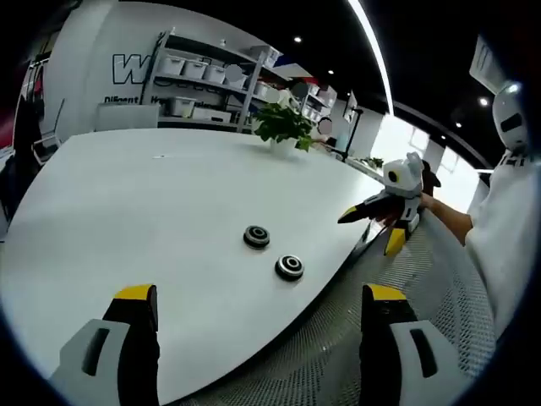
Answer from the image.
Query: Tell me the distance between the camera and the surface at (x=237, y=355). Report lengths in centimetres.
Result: 13.2 cm
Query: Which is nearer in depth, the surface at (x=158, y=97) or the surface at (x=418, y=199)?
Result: the surface at (x=418, y=199)
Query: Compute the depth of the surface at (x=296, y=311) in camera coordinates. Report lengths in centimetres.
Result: 20.2 cm
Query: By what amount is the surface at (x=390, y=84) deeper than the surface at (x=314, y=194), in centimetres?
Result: 214.8 cm
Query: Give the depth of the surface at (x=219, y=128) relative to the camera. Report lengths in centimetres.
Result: 277.8 cm
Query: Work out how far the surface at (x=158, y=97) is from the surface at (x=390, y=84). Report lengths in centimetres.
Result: 485.8 cm
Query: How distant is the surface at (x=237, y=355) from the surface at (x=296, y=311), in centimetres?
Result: 9.9 cm
